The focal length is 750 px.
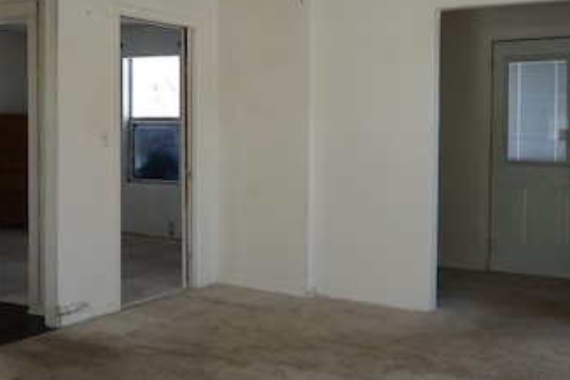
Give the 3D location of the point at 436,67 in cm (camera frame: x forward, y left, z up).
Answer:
(521, -107, 86)

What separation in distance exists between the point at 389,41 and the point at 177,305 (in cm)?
245

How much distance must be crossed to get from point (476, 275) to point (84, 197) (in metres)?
3.41

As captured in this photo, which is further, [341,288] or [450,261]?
[450,261]

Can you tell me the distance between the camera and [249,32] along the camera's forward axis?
5925mm

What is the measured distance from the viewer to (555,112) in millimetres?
6379

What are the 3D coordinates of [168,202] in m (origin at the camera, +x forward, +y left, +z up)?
(8.47, 1.31, -0.13)

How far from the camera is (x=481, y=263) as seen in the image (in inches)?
266

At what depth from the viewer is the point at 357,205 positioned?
560 centimetres

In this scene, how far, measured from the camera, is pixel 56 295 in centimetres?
488

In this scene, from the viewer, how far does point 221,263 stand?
6.19 m

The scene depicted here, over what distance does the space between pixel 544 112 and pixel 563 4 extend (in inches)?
36.6

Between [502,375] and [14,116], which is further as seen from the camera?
[14,116]

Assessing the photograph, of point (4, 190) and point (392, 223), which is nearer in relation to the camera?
point (392, 223)

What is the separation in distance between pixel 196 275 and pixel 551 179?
314cm

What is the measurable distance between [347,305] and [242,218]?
3.80ft

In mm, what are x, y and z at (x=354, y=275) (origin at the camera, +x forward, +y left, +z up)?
(5642, -522, -641)

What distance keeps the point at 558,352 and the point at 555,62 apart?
2.92 m

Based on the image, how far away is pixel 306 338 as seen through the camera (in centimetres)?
464

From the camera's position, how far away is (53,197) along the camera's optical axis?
16.0ft

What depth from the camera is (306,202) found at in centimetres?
574

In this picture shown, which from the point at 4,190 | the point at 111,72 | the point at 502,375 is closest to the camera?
the point at 502,375

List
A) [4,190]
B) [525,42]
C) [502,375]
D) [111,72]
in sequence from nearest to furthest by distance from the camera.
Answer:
[502,375], [111,72], [525,42], [4,190]
